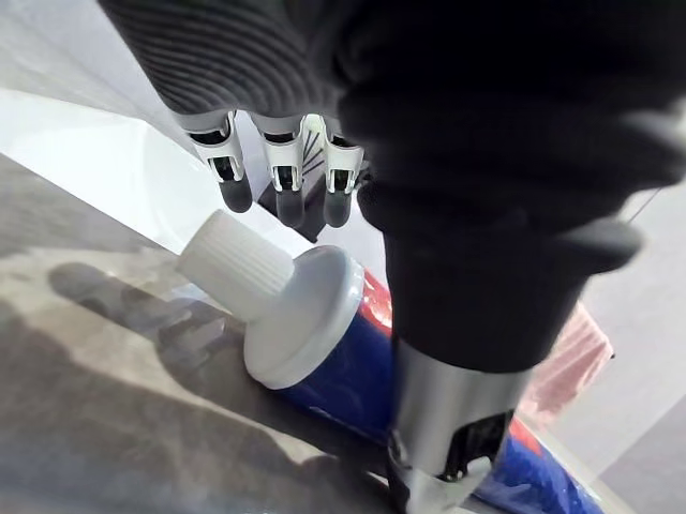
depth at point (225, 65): 0.065 metres.
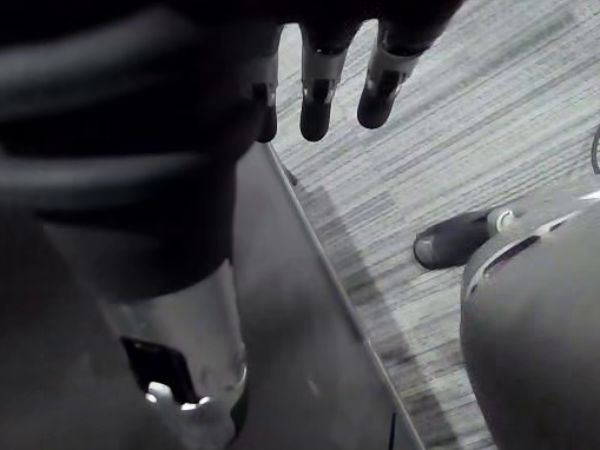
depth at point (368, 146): 0.659 metres.
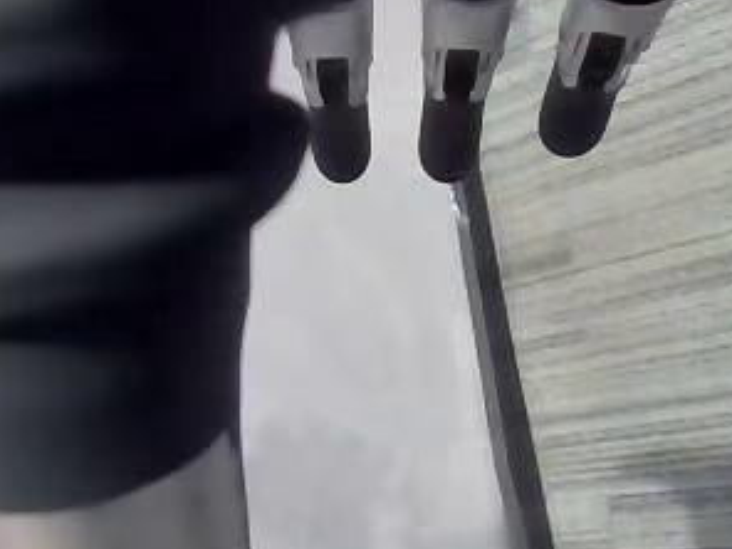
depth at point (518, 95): 0.784 metres.
